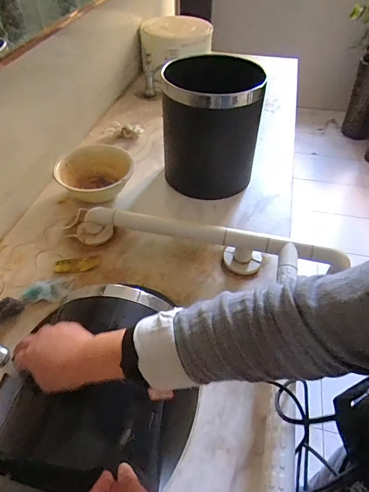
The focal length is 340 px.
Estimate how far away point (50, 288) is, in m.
0.615
